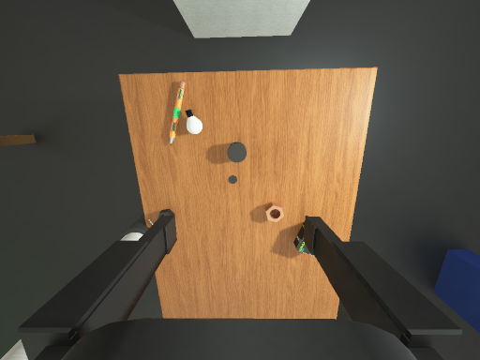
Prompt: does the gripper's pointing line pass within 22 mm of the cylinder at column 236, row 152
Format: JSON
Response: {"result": false}

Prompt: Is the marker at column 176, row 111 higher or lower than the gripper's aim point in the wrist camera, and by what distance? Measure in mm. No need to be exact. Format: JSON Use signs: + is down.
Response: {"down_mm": -120}

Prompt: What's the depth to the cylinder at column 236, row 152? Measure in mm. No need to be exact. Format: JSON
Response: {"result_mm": 400}

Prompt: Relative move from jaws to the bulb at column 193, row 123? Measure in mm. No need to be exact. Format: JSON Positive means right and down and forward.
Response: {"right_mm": -91, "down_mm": -96, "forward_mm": 242}

